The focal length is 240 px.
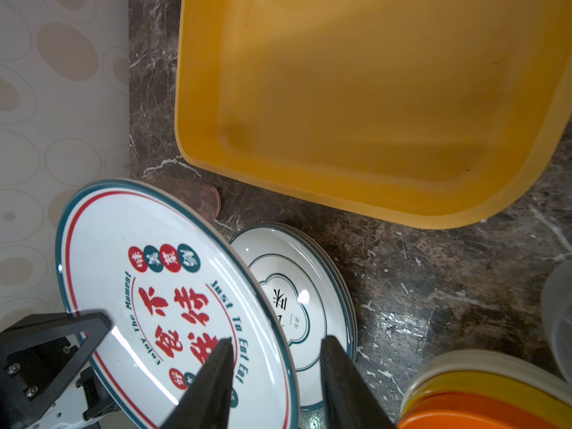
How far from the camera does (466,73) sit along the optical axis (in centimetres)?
18.8

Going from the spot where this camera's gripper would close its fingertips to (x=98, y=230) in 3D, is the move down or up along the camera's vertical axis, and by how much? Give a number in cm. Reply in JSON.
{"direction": "up", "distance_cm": 4.0}

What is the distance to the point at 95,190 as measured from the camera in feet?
0.443

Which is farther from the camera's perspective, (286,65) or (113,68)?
(113,68)

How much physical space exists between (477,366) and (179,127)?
0.359 meters

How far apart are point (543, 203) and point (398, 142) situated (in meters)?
0.105

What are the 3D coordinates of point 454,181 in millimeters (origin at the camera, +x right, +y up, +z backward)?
(133, 25, -195)

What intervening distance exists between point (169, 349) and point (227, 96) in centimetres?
29.9

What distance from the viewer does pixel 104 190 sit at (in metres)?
0.133

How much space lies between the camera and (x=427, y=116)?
0.671ft

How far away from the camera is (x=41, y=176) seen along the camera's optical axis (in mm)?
506

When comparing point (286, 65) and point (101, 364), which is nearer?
point (101, 364)

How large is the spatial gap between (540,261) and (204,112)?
1.214 feet

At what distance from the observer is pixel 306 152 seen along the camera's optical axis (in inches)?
10.73

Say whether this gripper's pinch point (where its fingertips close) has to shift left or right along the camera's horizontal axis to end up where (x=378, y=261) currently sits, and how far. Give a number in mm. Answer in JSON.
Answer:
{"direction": "right", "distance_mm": 95}

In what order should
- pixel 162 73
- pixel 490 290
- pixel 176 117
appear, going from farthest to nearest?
pixel 162 73, pixel 176 117, pixel 490 290

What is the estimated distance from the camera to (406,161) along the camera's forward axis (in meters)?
0.216

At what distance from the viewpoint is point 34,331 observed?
17.7 centimetres

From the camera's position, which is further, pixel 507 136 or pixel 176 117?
pixel 176 117

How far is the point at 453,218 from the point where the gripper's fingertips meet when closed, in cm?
12.0

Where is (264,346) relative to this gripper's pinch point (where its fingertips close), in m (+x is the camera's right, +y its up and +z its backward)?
(-0.007, -0.012, -0.027)

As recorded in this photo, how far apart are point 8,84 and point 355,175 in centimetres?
68.2

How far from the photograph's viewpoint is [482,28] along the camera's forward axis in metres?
0.181

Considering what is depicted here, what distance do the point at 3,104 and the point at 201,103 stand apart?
0.459 metres

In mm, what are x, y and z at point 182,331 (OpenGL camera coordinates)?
(-71, -75, -162)

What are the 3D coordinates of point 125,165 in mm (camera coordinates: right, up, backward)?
(-434, 124, -633)

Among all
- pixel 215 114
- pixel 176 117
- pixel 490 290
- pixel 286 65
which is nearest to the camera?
pixel 490 290
